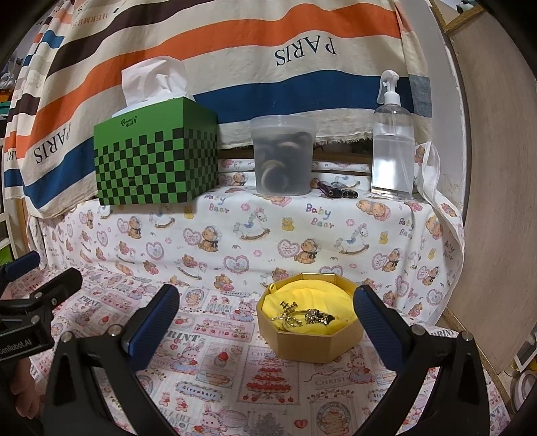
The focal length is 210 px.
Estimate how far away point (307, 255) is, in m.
0.270
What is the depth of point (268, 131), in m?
0.236
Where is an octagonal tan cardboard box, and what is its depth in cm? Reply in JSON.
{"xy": [318, 348], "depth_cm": 16.2}
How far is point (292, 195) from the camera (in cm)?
26.6
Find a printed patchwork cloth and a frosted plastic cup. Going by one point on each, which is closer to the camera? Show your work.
Printed patchwork cloth: at (213, 376), depth ~ 15.4 cm
Frosted plastic cup: at (284, 140), depth ~ 24.0 cm
Comparison: 15.4 < 24.0
Closer to the camera: printed patchwork cloth
